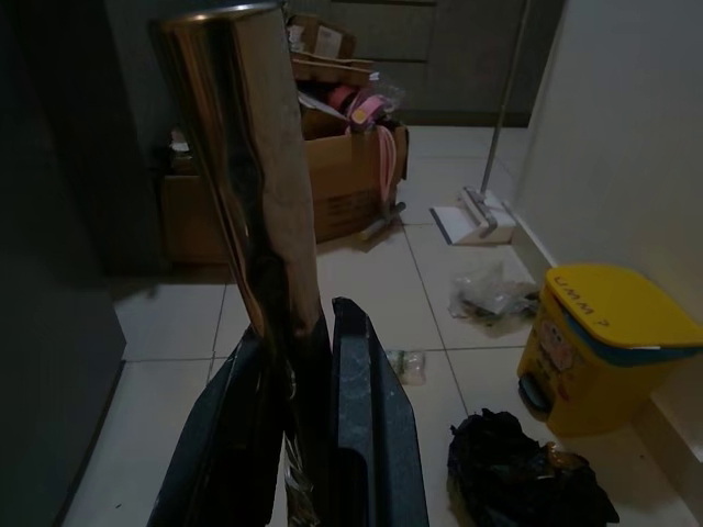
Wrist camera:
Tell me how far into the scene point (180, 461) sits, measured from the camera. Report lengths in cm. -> around 6.6 centimeters
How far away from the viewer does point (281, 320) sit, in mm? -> around 71 millimeters
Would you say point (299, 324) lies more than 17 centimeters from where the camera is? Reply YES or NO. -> NO
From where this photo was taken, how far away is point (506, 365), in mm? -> around 990 millimeters
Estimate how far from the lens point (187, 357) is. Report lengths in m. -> around 1.001 meters
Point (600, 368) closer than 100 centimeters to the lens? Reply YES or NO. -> YES
